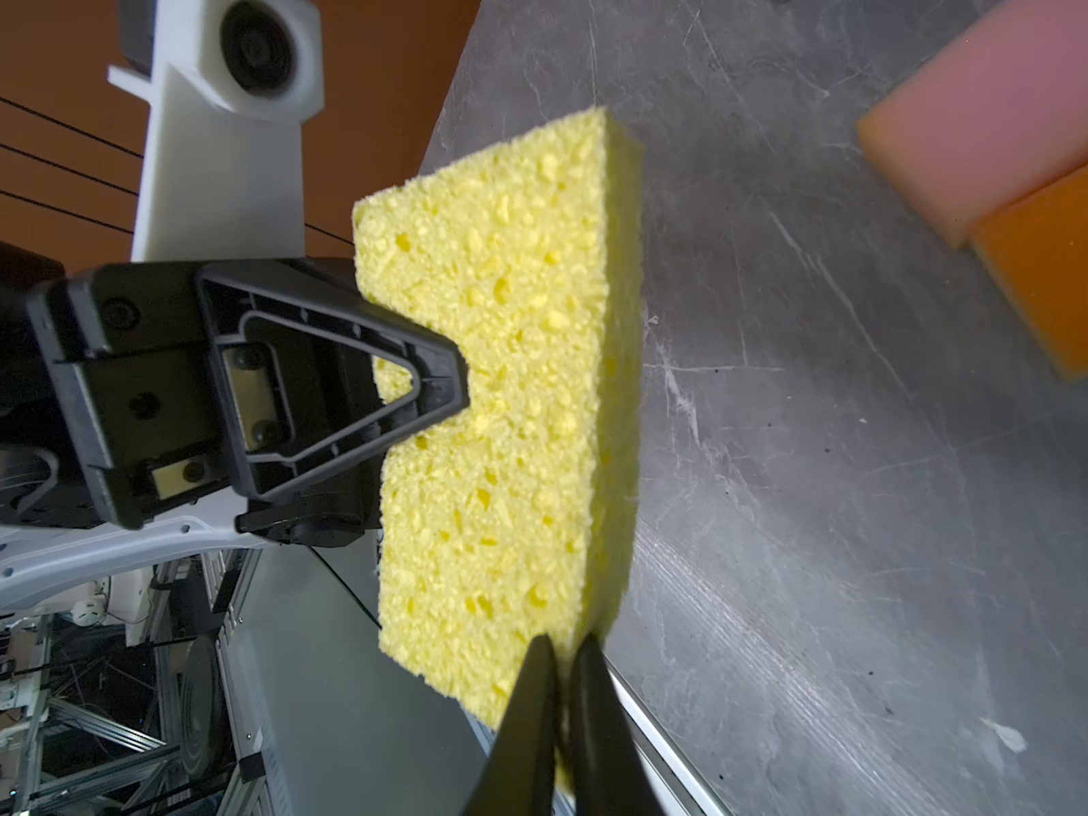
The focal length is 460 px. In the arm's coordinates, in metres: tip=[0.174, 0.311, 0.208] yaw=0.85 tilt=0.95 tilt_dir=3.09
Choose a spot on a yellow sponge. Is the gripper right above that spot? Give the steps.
Yellow sponge: pixel (498, 250)
Spot straight below the gripper: (800, 564)
Error right in the picture ≈ -0.001 m
Error up in the picture ≈ 0.079 m
Picture right, in the arm's axes = (cos(yaw), sin(yaw)) = (cos(0.85), sin(0.85)) = (0.660, 0.751)
Picture up, in the arm's axes = (-sin(yaw), cos(yaw)) = (-0.751, 0.660)
Move = error right × picture right + error up × picture up = -0.001 × (0.660, 0.751) + 0.079 × (-0.751, 0.660) = (-0.060, 0.051) m
Target = tip + move = (0.174, 0.311) + (-0.060, 0.051) = (0.114, 0.362) m
Distance to move = √((-0.060)² + 0.051²) = 0.079 m
Lined up (within 0.02 m)? 0.079 ≥ 0.02, so no
